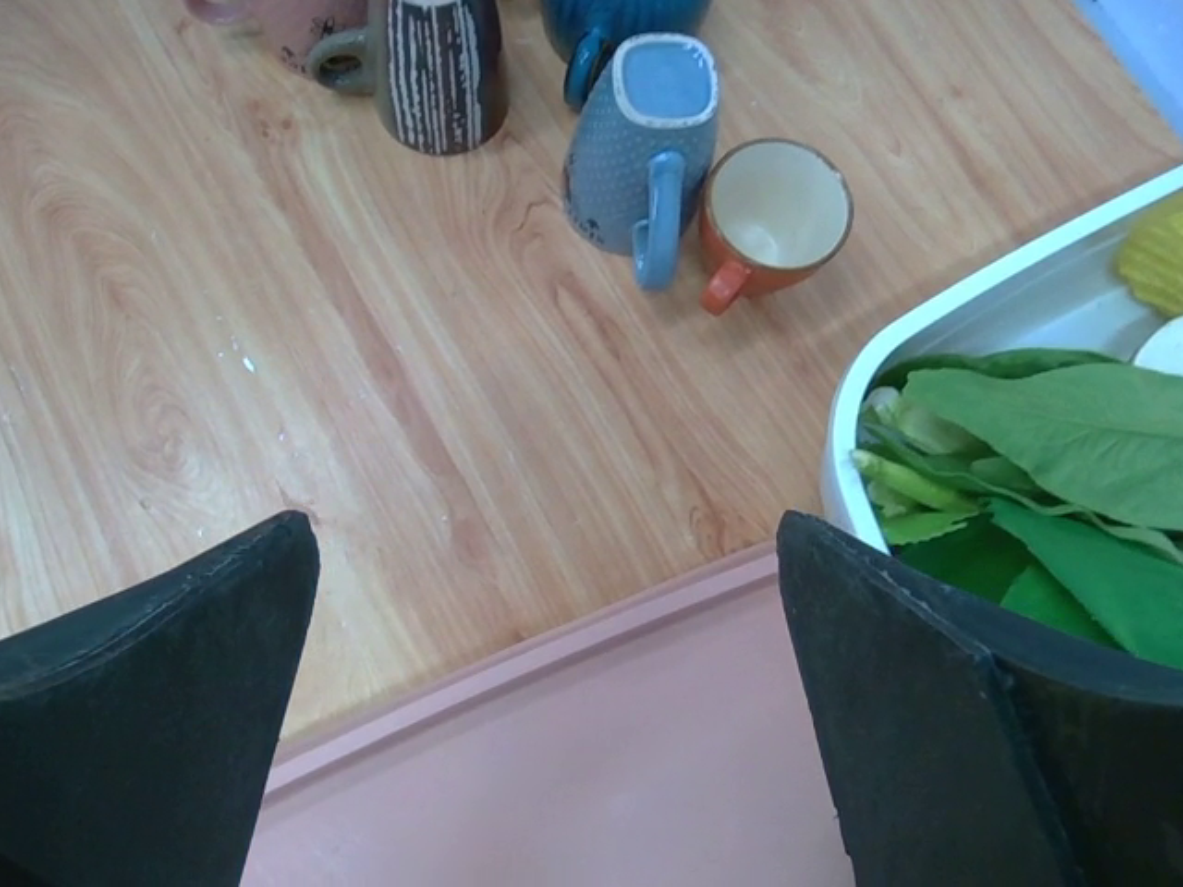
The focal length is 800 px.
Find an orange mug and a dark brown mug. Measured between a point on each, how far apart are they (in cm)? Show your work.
Orange mug: pixel (773, 207), depth ≈ 34.4 cm
Dark brown mug: pixel (440, 76), depth ≈ 34.3 cm
Gap across the image ≈ 15.5 cm
Depth gap = 34.4 − 34.3 = 0.1 cm
Total distance = √(gap across the image² + depth gap²) = √(15.5² + 0.1²) = 15.5 cm
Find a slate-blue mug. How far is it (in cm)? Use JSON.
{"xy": [644, 139], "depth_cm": 31.4}
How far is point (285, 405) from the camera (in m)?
0.36
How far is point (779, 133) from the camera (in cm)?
41.3
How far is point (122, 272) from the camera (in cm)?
37.0
